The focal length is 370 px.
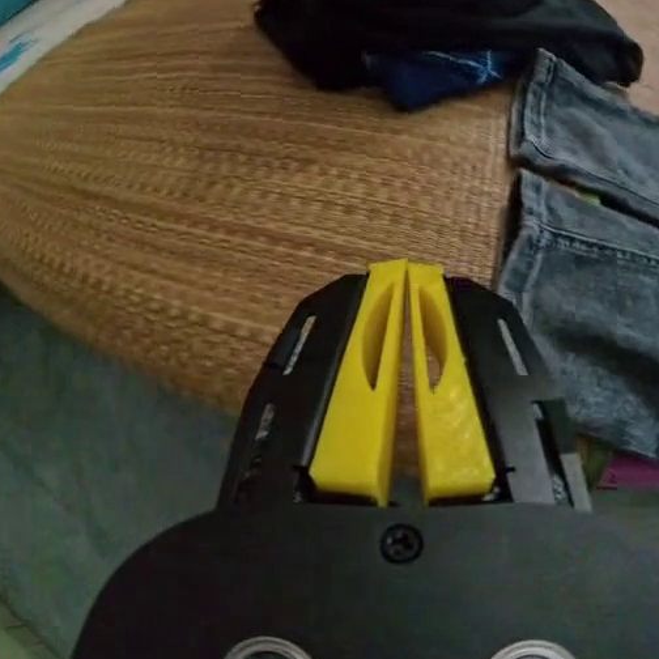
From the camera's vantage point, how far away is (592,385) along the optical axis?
24.0 centimetres

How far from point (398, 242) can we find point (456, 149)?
0.482ft

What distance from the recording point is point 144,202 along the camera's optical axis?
37.1 centimetres

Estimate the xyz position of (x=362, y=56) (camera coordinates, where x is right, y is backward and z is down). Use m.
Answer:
(0.026, -0.369, -0.328)

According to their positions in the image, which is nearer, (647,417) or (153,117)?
(647,417)

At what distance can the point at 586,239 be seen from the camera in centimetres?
27.3

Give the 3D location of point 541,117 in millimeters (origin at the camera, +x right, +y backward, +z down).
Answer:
(258, -353, -261)

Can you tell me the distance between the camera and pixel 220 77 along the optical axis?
1.526 feet

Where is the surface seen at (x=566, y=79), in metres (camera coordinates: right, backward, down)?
(0.310, -0.347, -0.333)

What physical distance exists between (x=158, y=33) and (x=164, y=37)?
4.6 cm

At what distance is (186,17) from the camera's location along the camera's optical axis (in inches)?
24.31

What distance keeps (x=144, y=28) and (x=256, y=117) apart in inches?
23.57

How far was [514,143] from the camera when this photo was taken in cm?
33.6

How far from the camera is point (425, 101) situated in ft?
1.228

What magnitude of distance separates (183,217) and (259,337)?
0.161m

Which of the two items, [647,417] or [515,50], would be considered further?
[515,50]

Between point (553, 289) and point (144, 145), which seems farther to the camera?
point (144, 145)

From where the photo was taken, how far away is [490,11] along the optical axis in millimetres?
321

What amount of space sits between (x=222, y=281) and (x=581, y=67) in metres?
0.563

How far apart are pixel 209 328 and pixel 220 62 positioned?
465 millimetres

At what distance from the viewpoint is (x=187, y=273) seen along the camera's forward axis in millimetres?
323
